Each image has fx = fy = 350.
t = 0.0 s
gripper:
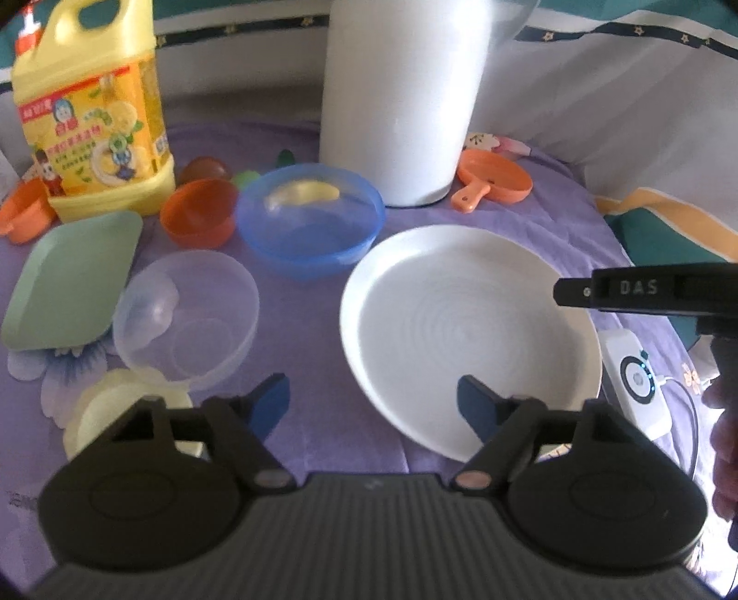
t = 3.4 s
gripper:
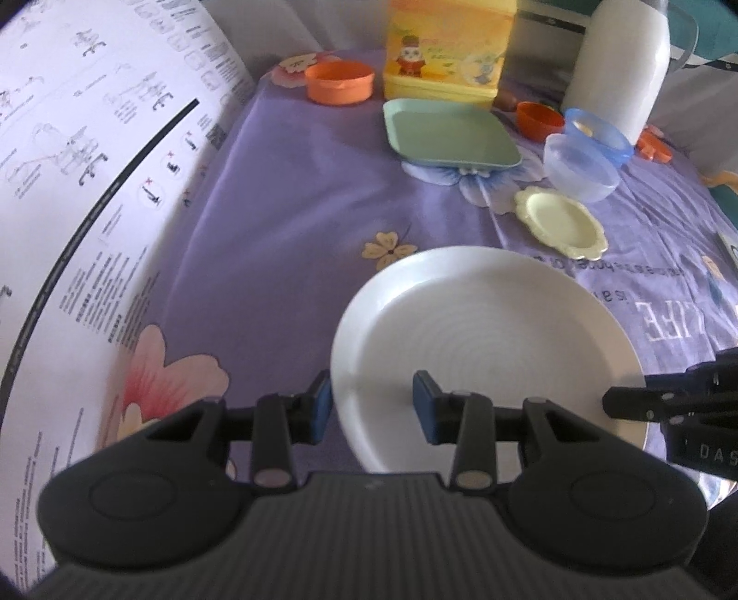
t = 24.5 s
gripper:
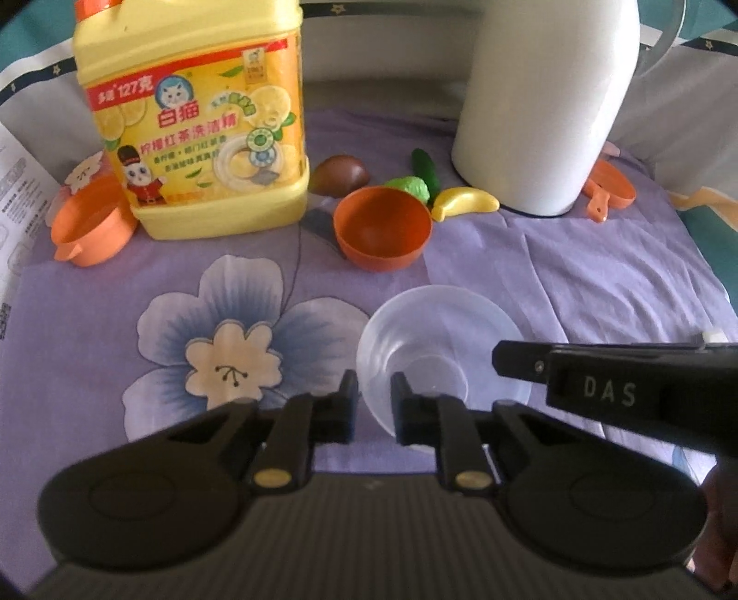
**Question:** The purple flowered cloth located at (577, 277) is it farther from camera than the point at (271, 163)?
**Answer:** yes

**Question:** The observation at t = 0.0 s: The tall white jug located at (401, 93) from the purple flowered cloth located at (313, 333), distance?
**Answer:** They're about 19.6 cm apart.

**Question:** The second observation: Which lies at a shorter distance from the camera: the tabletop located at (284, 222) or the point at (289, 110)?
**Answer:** The tabletop located at (284, 222) is the nearer one.

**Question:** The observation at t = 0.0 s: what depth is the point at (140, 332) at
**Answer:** The point at (140, 332) sits about 18.4 cm away.

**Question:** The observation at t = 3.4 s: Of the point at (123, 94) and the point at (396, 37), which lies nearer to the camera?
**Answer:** The point at (123, 94) is nearer the lens.

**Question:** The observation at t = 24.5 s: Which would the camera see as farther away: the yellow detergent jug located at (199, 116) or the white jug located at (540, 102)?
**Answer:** It's the white jug.

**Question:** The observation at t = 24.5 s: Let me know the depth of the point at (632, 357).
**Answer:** Roughly 7.3 cm from the viewpoint.

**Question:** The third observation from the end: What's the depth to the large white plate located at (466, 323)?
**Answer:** The depth is 23.9 cm.

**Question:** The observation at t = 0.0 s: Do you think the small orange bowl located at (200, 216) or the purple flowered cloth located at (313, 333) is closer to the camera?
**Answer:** The purple flowered cloth is nearer.

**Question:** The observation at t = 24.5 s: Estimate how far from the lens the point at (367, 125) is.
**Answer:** 34.6 cm or so.

